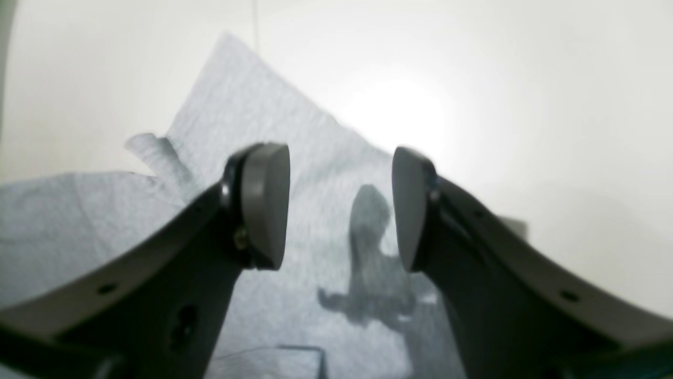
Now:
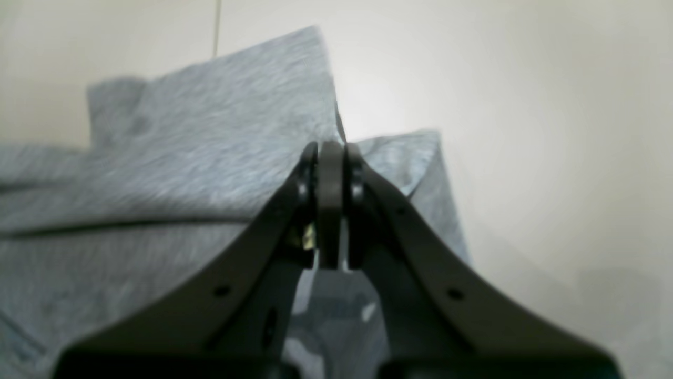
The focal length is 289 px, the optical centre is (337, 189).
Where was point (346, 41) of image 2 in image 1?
[364, 127]
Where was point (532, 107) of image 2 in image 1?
[555, 159]
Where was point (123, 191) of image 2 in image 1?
hidden
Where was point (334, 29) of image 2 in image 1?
[352, 118]
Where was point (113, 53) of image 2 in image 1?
[194, 166]
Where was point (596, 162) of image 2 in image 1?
[639, 207]
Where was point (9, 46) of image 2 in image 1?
[129, 170]
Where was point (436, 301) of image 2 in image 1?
on the gripper
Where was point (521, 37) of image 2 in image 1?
[532, 93]
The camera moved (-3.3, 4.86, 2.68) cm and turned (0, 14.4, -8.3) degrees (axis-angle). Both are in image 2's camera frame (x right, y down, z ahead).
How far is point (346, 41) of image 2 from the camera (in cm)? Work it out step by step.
Match in image 1: (364, 127)
Lens distortion: small
With the camera's turn undone = (364, 127) rotated by (0, -14.4, 8.3) degrees = (300, 126)
Shift in y = 126 - 41 = 85 px
Pixels from centre = 126 - 189 = -63 px
Depth = (focal length * move down - pixels from centre * move ahead) / shift = (289 * 4.86 - (-63) * 2.68) / 85 = (1404.54 - (-168.84)) / 85 = 1573.38 / 85 = 18.5 cm
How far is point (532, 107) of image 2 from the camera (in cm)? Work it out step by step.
Match in image 1: (555, 159)
Lens distortion: small
With the camera's turn undone = (555, 159) rotated by (0, -14.4, 8.3) degrees = (459, 186)
Shift in y = 186 - 107 = 79 px
Pixels from centre = 186 - 189 = -3 px
Depth = (focal length * move down - pixels from centre * move ahead) / shift = (289 * 4.86 - (-3) * 2.68) / 79 = (1404.54 - (-8.04)) / 79 = 1412.58 / 79 = 17.9 cm
